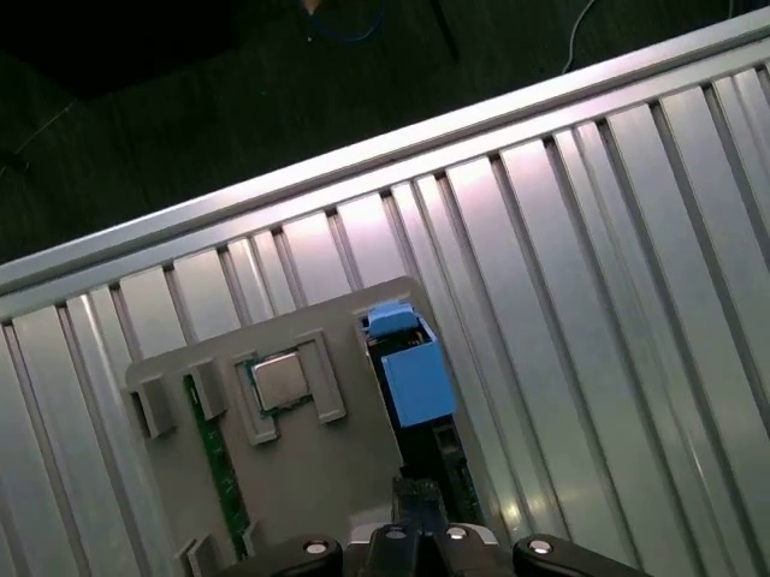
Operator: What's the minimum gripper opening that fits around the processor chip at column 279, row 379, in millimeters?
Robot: 31
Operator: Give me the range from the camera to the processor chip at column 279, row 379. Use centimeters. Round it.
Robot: 31
